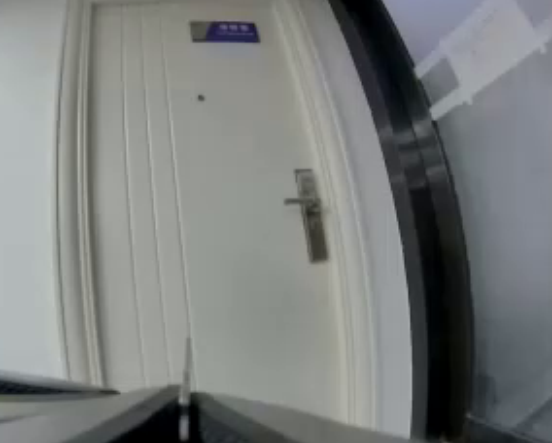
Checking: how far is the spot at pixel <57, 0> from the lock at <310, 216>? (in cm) 135.6 cm
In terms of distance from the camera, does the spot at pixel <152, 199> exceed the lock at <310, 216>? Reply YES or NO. NO
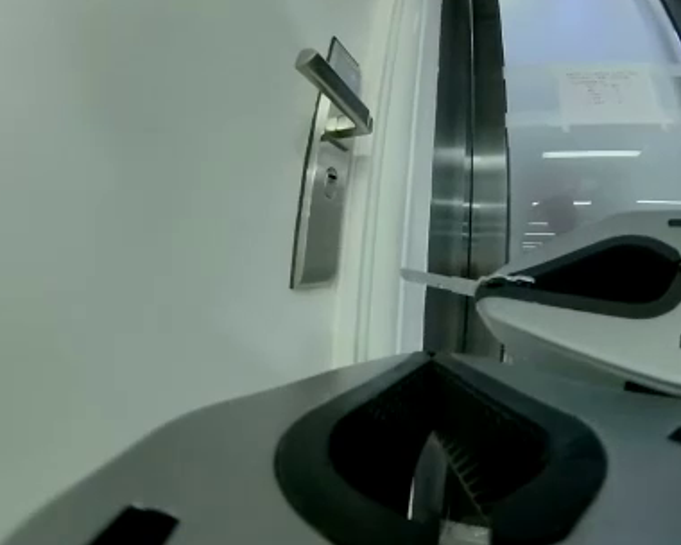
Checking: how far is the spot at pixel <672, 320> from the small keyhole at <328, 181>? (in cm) 32.7 cm
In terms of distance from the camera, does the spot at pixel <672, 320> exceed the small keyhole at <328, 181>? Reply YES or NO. NO
